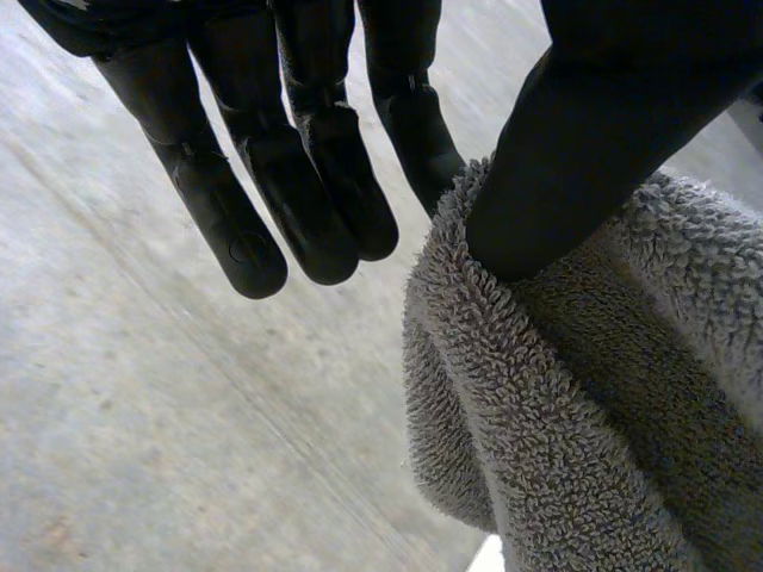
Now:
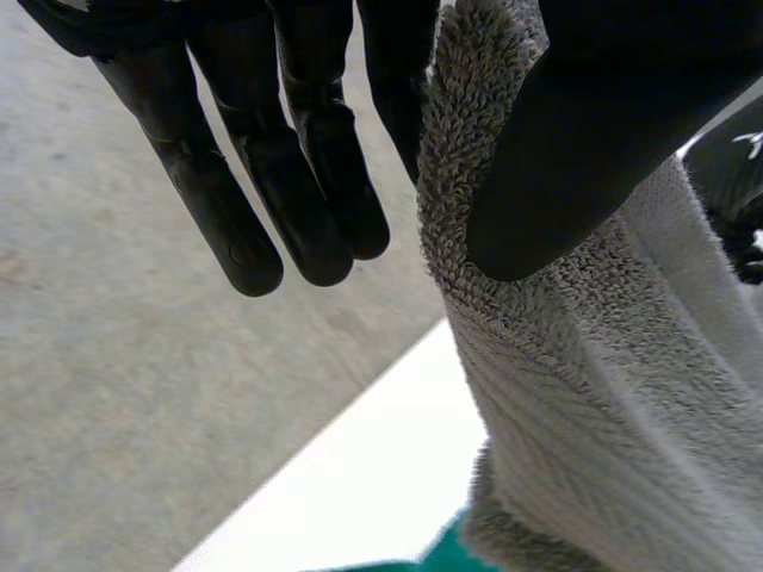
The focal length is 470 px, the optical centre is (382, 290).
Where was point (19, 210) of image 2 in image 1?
[67, 470]
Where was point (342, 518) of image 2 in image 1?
out of view
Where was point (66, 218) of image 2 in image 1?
[113, 469]
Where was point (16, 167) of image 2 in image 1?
[65, 425]
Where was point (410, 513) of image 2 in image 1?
out of view
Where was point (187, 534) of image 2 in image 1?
out of view
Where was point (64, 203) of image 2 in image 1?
[112, 452]
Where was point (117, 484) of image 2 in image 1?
out of view
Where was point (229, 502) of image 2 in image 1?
out of view
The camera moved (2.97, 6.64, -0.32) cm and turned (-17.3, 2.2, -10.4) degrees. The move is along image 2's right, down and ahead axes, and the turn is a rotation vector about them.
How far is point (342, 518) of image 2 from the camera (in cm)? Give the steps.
Match in image 1: out of view, so can't triangulate
Estimated depth ≈ 45.4 cm
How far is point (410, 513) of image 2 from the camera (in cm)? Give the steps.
Match in image 1: out of view, so can't triangulate
Estimated depth ≈ 40.2 cm
